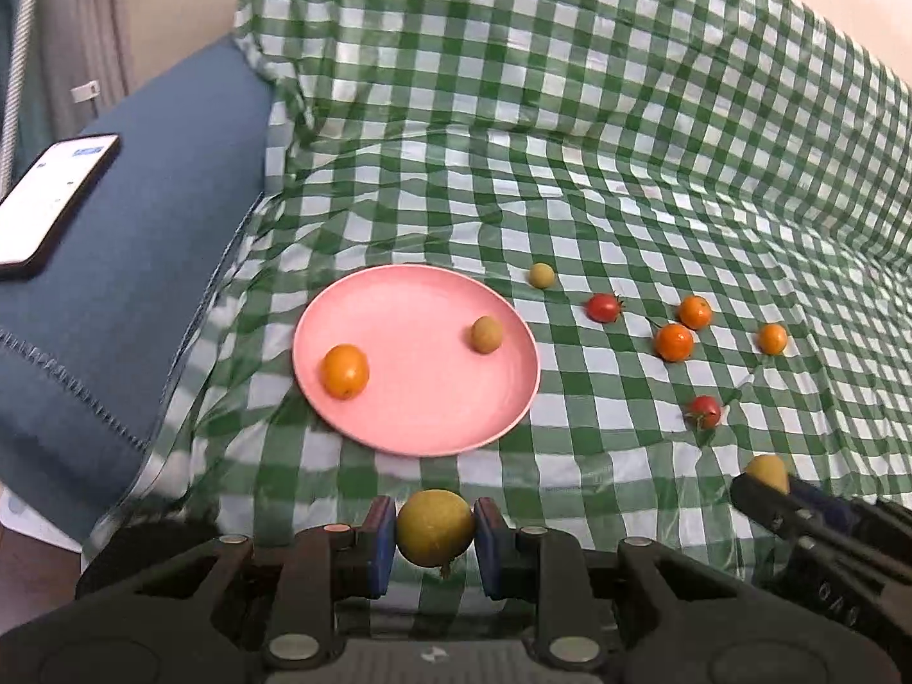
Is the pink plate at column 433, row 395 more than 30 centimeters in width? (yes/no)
no
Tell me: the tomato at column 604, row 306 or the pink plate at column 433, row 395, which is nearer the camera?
pink plate
